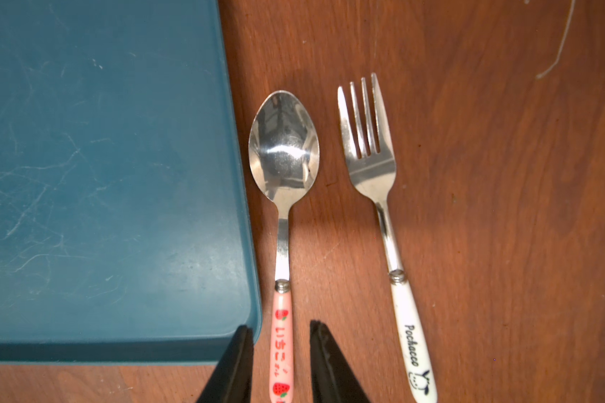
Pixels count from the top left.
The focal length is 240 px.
how much the gripper must go left-right, up-down and front-back for touching the spoon? (Unit: millimetres) Answer in a sentence.
I can touch the spoon with my fingertips by moving 2 millimetres to the left, 62 millimetres up and 46 millimetres forward.

Determine if the end effector, advanced 100 millimetres along its pointing direction, would still be short of the fork. True or false?
false

Which way is the fork from the gripper, left or right? Answer in a sentence.
To bring the tool in line with the fork, nudge it right.

